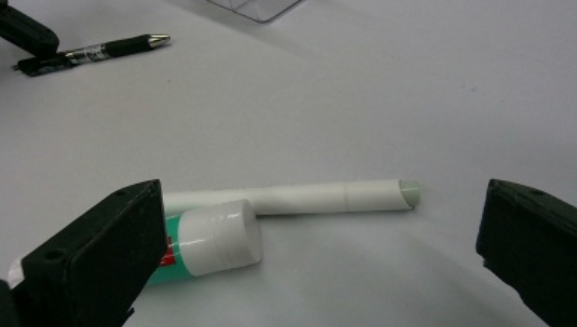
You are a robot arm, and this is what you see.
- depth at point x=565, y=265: 2.5 in
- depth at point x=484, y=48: 7.2 in
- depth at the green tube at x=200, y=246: 4.6 in
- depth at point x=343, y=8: 9.5 in
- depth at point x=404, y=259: 4.8 in
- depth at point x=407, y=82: 7.1 in
